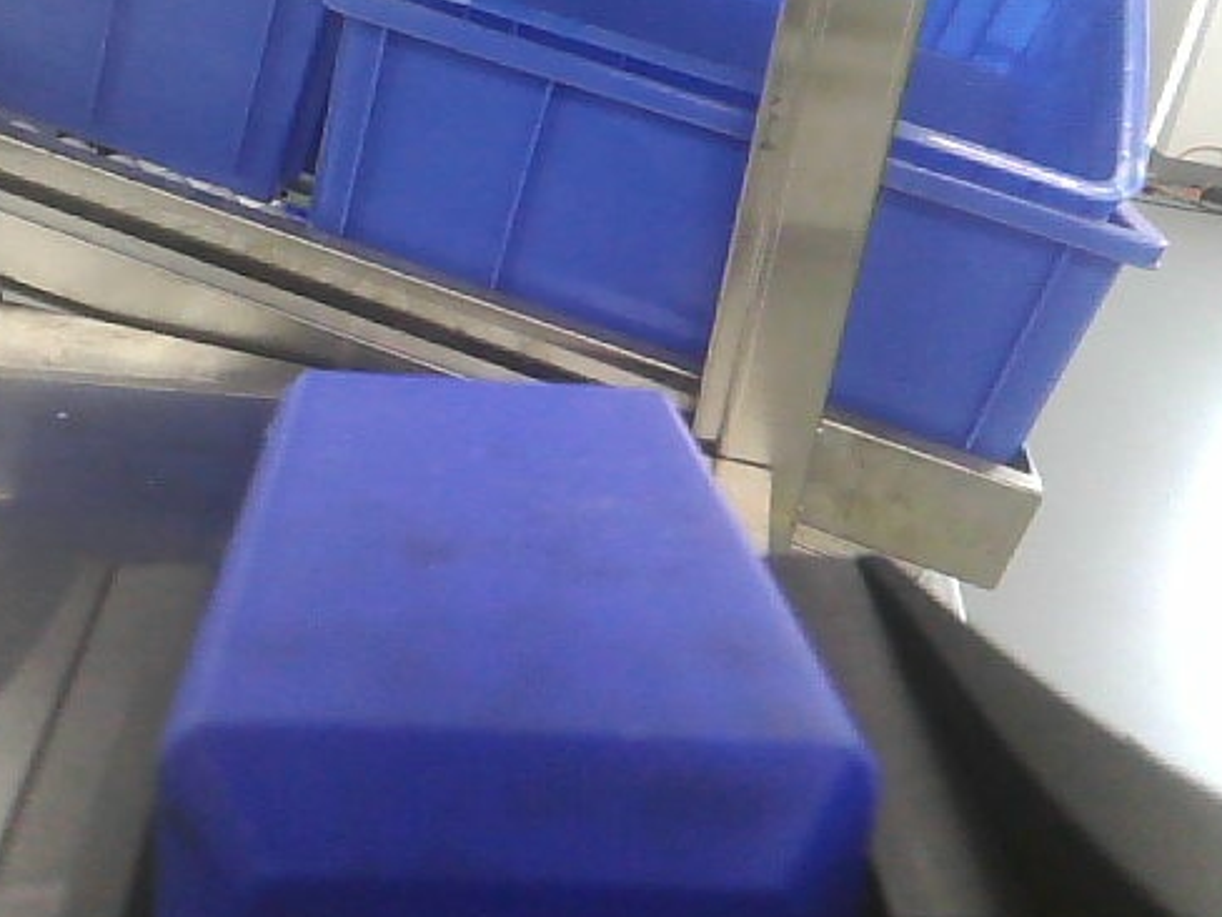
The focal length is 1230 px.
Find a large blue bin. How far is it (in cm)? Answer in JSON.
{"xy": [504, 700], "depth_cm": 7.5}
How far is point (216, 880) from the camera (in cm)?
7.1
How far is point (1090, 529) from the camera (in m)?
2.471
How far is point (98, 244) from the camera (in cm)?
72.1
